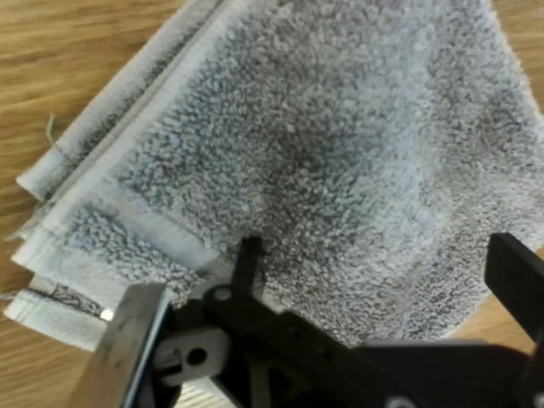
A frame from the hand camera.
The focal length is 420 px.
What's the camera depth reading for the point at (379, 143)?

approximately 151 millimeters

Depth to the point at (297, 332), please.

approximately 90 millimeters

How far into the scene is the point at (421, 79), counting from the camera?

approximately 147 millimeters

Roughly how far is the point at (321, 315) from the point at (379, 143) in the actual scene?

approximately 76 millimeters

